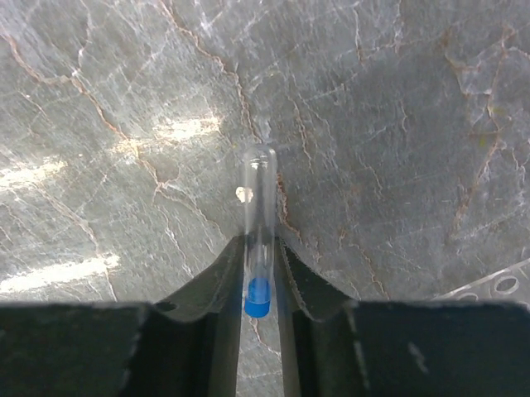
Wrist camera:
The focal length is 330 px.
Not the length, the width: how wide is the blue-capped test tube at (260, 157) (centimetres)?
Answer: 1.3 cm
Find the distance between the blue-capped test tube at (260, 157) and the camera.
A: 13.3 cm
B: 20.4 cm
Answer: A: 13.3 cm
